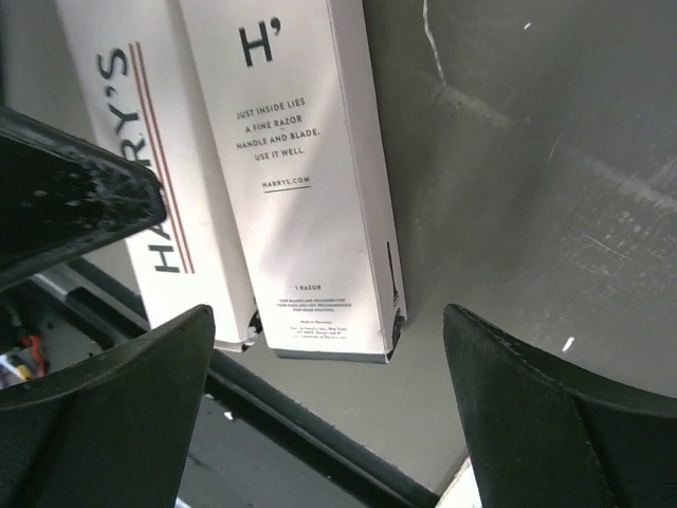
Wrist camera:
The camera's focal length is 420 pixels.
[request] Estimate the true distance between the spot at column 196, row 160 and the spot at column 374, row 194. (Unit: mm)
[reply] My estimate is 73 mm.
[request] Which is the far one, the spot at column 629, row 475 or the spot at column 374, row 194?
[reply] The spot at column 374, row 194 is further.
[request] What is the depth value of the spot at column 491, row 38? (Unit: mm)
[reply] About 143 mm from the camera.
